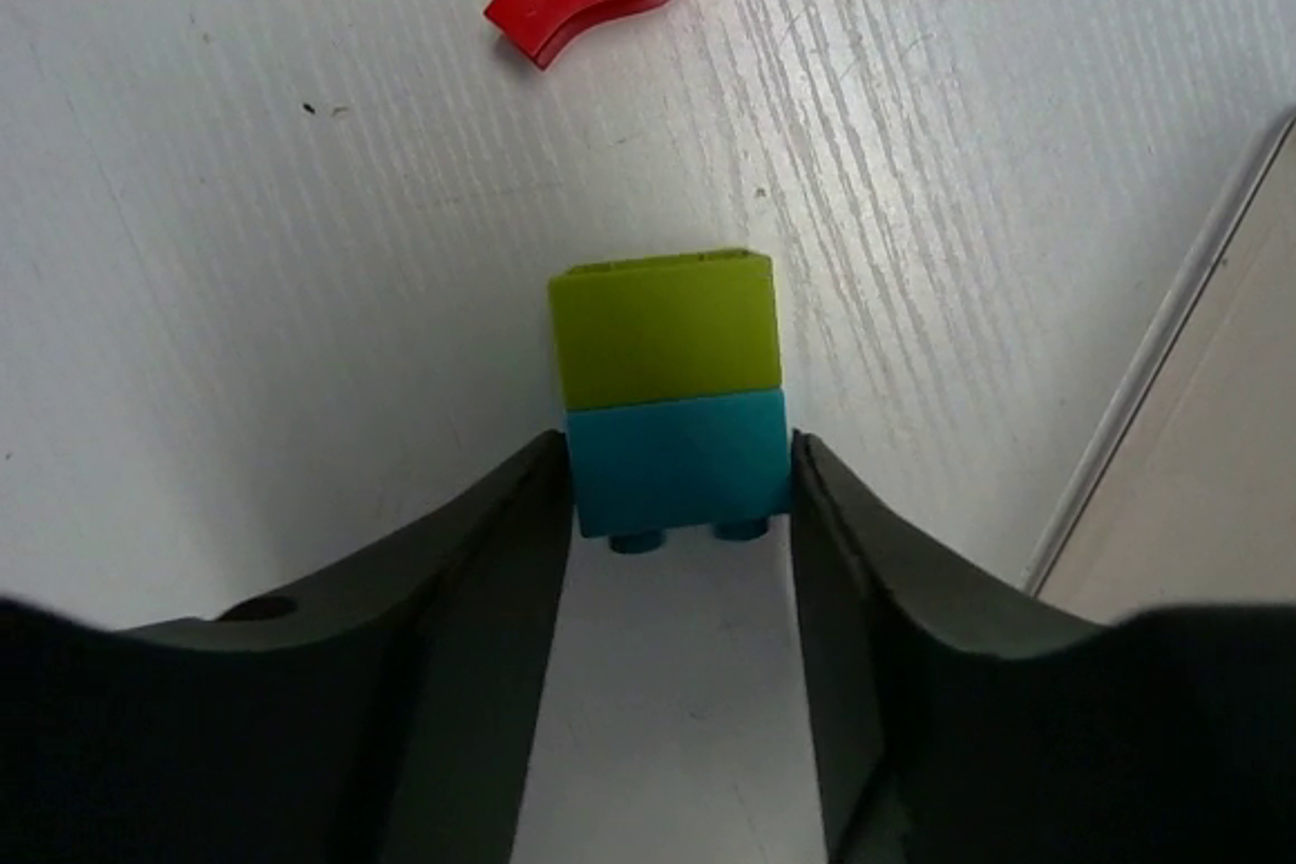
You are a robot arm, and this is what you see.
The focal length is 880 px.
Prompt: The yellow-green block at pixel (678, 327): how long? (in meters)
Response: 0.031 m.

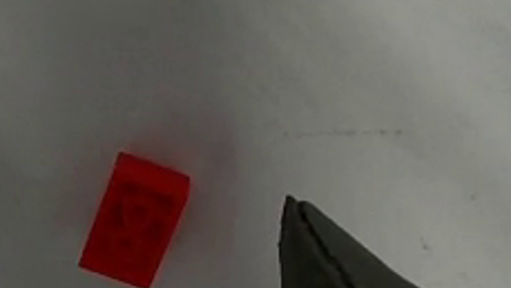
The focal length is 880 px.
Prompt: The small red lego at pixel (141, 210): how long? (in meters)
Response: 0.025 m.

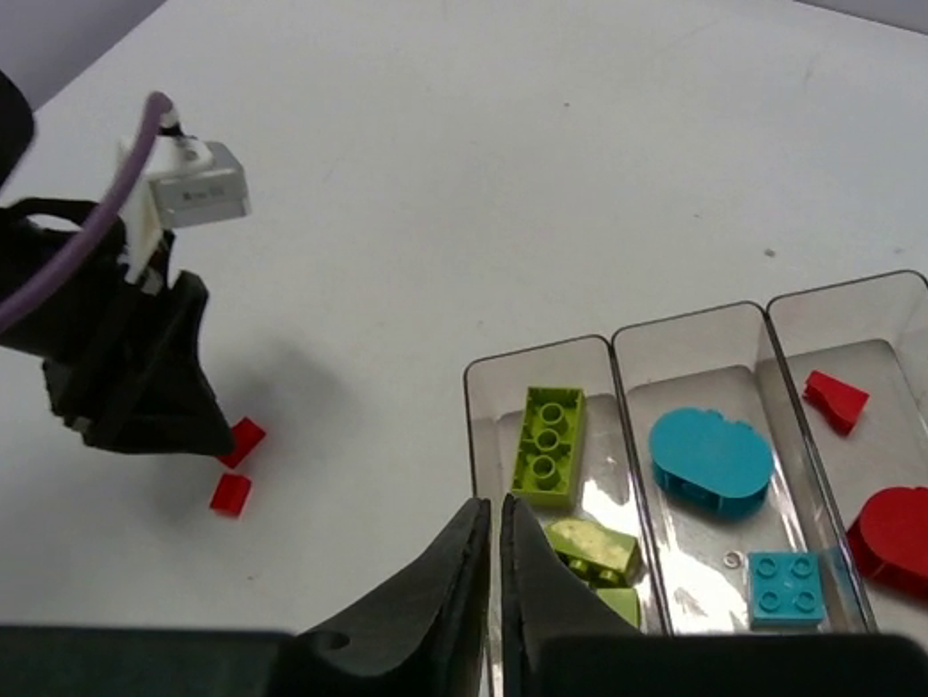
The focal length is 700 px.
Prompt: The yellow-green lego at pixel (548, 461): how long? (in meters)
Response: 0.069 m.

